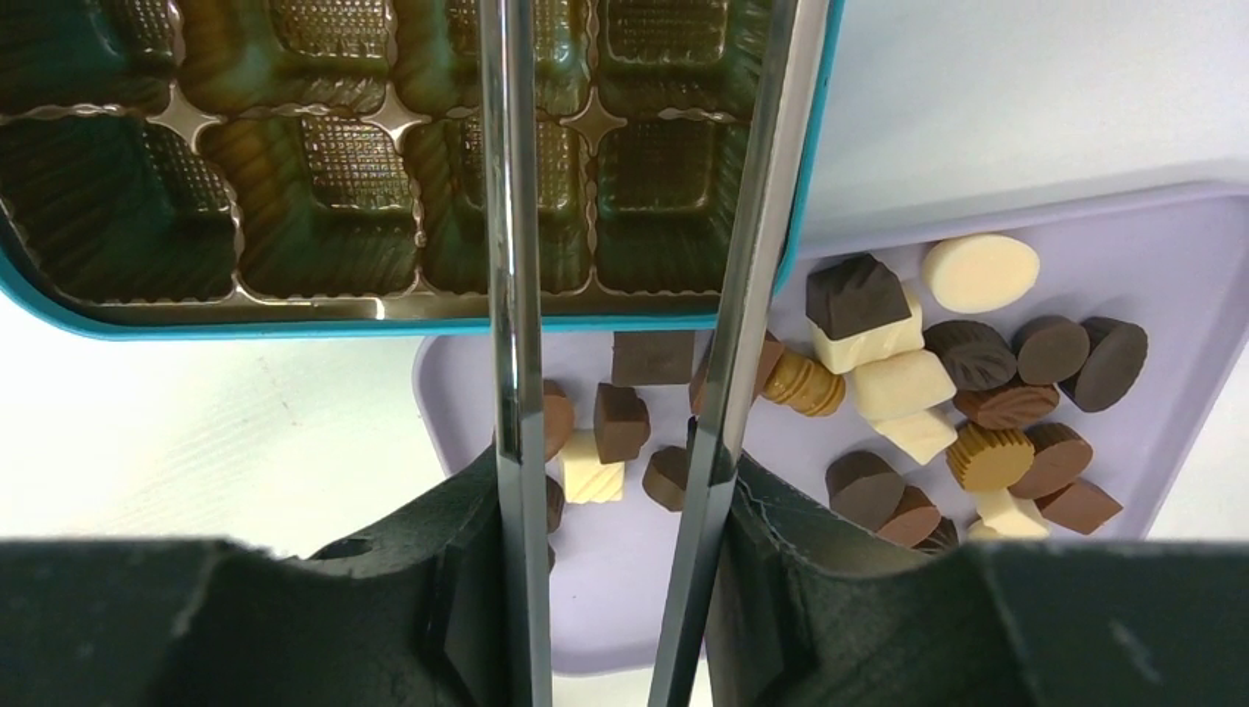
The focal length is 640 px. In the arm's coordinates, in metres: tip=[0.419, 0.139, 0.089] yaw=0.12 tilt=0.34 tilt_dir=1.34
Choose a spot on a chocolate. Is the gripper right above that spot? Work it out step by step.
Chocolate: pixel (1099, 386)
Going straight down, the gripper lands at: (614, 427)
Offset right in the picture ≈ 0.189 m
Offset up in the picture ≈ -0.043 m (measured parallel to the ground, though from here the point appears above the landing spot)
Picture right, in the arm's axes = (cos(yaw), sin(yaw)) = (cos(0.12), sin(0.12)) = (0.993, 0.120)
Picture up, in the arm's axes = (-sin(yaw), cos(yaw)) = (-0.120, 0.993)
Move = offset right × picture right + offset up × picture up = 0.189 × (0.993, 0.120) + (-0.043) × (-0.120, 0.993) = (0.193, -0.020) m
New position = tip + move = (0.419, 0.139) + (0.193, -0.020) = (0.612, 0.119) m
Distance to move = √(0.193² + (-0.020)²) = 0.194 m
Lined up (within 0.02 m)? 0.194 ≥ 0.02, so no
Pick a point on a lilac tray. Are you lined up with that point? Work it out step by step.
Lilac tray: pixel (1142, 251)
Going straight down, the gripper lands at: (614, 427)
Offset right in the picture ≈ 0.198 m
Offset up in the picture ≈ 0.004 m
Picture right, in the arm's axes = (cos(yaw), sin(yaw)) = (cos(0.12), sin(0.12)) = (0.993, 0.120)
Picture up, in the arm's axes = (-sin(yaw), cos(yaw)) = (-0.120, 0.993)
Move = offset right × picture right + offset up × picture up = 0.198 × (0.993, 0.120) + 0.004 × (-0.120, 0.993) = (0.196, 0.028) m
New position = tip + move = (0.419, 0.139) + (0.196, 0.028) = (0.615, 0.167) m
Distance to move = √(0.196² + 0.028²) = 0.198 m
Lined up (within 0.02 m)? 0.198 ≥ 0.02, so no
